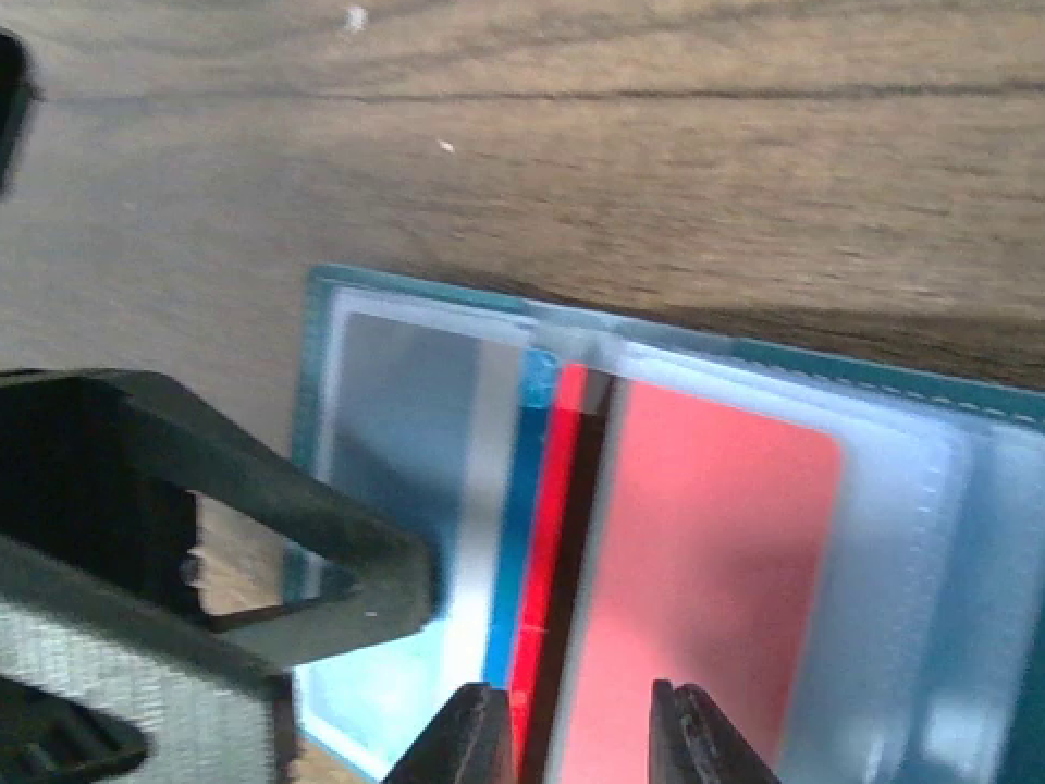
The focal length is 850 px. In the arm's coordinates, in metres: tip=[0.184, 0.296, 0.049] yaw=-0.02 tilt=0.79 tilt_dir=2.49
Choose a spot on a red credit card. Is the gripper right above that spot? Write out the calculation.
Red credit card: pixel (712, 562)
Going straight down, the gripper lands at: (685, 689)
Error right in the image: about 0.005 m
Error up in the image: about 0.017 m
Image right, in the arm's axes = (cos(yaw), sin(yaw)) = (cos(-0.02), sin(-0.02)) = (1.000, -0.020)
Image up, in the arm's axes = (-sin(yaw), cos(yaw)) = (0.020, 1.000)
Move = error right * image right + error up * image up = 0.005 * (1.000, -0.020) + 0.017 * (0.020, 1.000) = (0.005, 0.017) m
Goal = tip + move = (0.184, 0.296) + (0.005, 0.017) = (0.189, 0.313) m
Length of the move = sqrt(0.005^2 + 0.017^2) = 0.018 m
Lined up (within 0.02 m)? 0.018 < 0.02, so yes
